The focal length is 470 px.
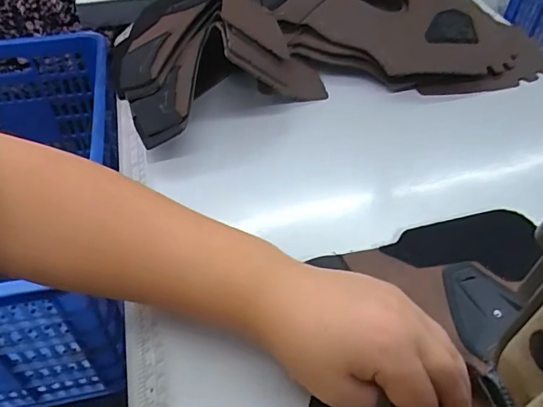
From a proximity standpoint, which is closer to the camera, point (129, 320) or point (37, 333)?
point (129, 320)

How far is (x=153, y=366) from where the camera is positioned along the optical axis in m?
0.32

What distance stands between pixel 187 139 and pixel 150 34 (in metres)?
0.15

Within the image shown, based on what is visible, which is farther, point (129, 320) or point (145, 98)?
point (145, 98)

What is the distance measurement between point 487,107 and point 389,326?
0.35m

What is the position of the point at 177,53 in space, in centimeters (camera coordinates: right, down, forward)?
(-9.3, -14.8, 45.9)

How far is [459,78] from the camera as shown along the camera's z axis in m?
0.52

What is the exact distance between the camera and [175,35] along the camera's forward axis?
0.48 m

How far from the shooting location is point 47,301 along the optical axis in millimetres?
552

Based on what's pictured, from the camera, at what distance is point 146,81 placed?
1.487ft

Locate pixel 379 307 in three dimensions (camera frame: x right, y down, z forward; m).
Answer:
(0.059, 0.056, 0.261)

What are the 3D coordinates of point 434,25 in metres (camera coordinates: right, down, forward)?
(0.188, -0.206, 0.541)

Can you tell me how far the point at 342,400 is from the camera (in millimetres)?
263

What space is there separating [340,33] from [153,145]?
254 mm

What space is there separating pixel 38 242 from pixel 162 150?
173mm

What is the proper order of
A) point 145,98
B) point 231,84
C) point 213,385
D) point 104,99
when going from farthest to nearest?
point 104,99 > point 231,84 > point 145,98 > point 213,385

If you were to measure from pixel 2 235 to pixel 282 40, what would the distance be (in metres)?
0.37

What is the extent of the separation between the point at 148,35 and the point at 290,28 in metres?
0.16

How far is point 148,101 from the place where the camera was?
44.1cm

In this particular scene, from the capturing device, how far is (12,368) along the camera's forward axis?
619 mm

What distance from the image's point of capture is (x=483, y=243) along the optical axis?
0.38 m

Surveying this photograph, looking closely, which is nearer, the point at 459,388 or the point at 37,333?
the point at 459,388

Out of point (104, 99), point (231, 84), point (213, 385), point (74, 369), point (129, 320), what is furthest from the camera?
point (104, 99)
